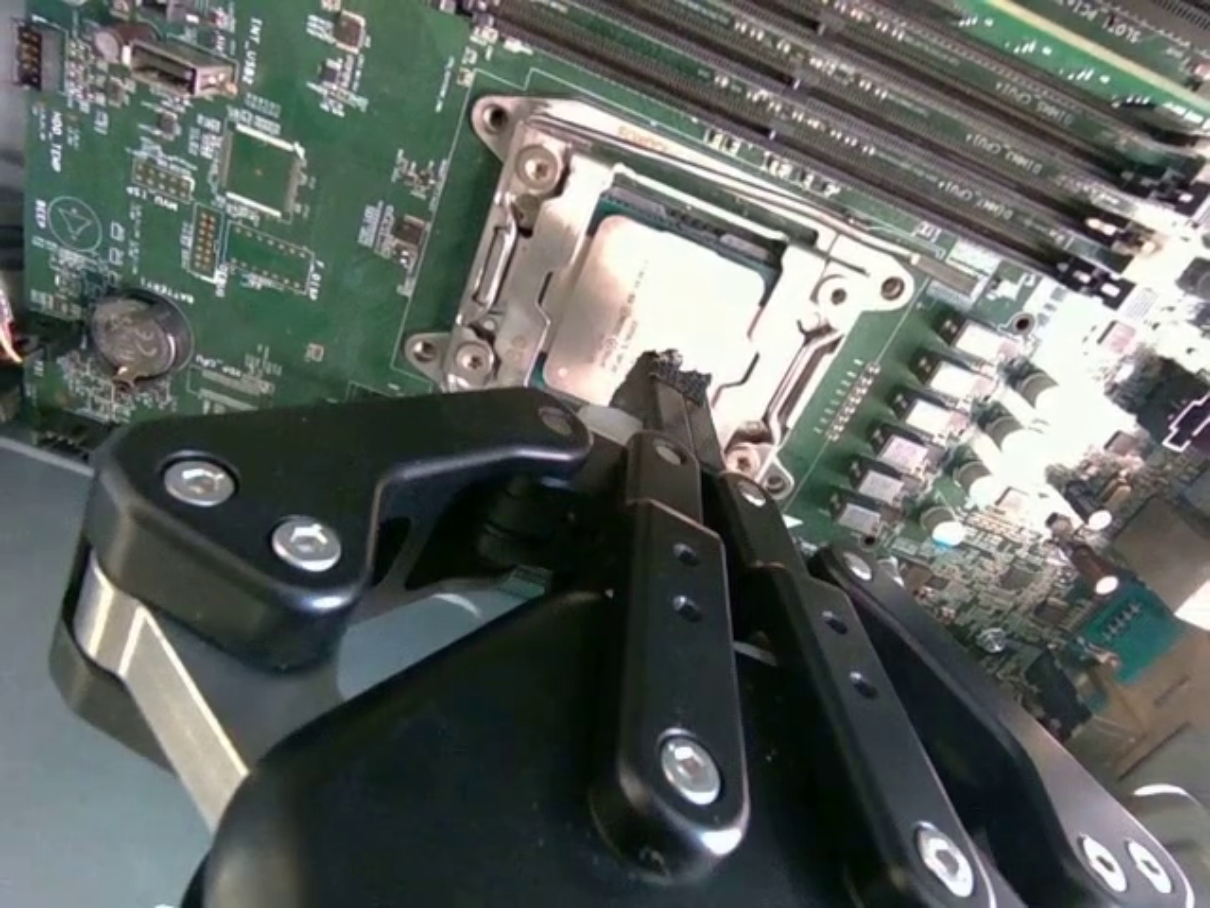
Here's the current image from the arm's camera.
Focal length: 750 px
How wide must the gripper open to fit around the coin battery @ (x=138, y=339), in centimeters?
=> 2.3 centimeters
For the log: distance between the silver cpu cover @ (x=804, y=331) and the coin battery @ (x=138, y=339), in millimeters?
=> 157 millimeters
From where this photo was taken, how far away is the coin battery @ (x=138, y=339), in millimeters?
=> 177 millimeters
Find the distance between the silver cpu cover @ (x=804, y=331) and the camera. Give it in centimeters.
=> 16.9 centimeters
